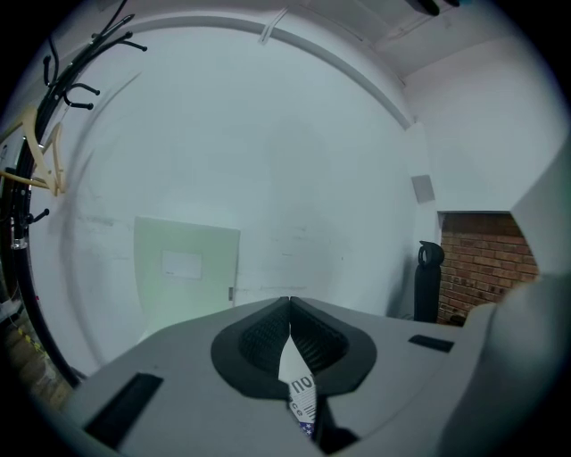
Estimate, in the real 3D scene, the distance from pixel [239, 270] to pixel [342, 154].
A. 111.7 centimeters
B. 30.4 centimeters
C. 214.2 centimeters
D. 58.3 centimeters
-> D.
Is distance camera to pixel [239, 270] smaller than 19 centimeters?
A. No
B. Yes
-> A.
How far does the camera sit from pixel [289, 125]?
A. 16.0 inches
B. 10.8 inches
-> A.
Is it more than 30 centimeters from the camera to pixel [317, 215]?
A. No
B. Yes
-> B.
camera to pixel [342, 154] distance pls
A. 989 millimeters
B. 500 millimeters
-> B.
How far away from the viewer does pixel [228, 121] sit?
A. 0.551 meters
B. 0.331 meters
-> B.
